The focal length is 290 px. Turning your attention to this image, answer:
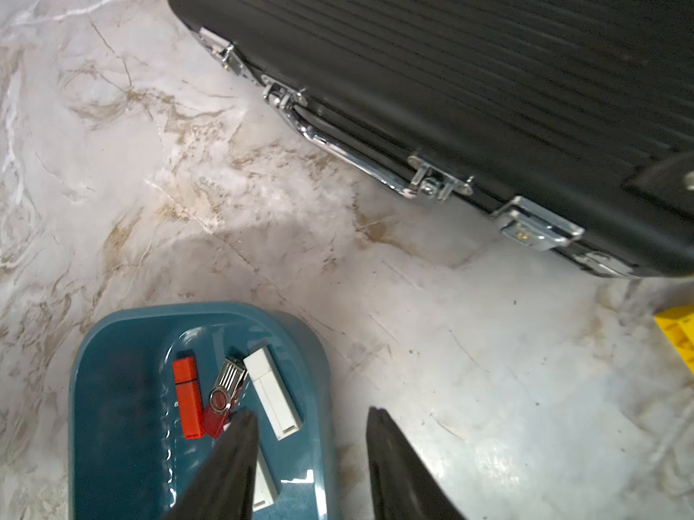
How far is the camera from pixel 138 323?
0.568 ft

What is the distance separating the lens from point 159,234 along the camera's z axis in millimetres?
233

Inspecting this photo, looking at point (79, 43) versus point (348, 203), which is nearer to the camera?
point (348, 203)

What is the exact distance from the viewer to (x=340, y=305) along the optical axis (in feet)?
0.649

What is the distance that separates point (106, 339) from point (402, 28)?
0.231 meters

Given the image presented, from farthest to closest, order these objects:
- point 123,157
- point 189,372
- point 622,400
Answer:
point 123,157 → point 189,372 → point 622,400

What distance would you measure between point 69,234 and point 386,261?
304mm

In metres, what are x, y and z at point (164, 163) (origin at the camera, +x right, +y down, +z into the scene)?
(-0.158, -0.078, 0.235)

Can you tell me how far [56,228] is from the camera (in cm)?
25.9

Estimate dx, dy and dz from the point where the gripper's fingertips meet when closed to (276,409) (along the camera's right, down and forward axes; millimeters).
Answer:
(-38, 43, 97)

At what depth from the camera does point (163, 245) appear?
0.758ft

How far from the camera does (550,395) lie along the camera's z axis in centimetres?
17.2

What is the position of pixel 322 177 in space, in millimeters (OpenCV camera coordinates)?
(-19, -54, 205)

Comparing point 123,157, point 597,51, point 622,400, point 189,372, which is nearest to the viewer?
point 597,51

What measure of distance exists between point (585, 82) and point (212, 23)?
0.183m

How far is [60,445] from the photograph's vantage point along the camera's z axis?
245 mm

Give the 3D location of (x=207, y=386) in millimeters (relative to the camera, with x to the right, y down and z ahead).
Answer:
(-107, 90, 211)

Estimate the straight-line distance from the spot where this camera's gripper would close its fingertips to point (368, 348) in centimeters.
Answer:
10.1

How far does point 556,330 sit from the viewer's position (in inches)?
6.82

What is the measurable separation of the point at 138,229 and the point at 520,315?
292 millimetres

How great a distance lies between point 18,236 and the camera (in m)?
0.271

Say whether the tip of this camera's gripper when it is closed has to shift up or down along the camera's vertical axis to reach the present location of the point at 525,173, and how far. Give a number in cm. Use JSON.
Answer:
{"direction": "up", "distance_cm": 8.2}

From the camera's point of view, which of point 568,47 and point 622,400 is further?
point 622,400

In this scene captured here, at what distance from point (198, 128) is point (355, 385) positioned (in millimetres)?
223

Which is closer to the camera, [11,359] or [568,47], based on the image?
[568,47]

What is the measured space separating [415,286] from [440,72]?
10.7 cm

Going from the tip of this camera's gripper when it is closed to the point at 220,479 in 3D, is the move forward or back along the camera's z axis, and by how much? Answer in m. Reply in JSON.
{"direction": "back", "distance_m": 0.032}
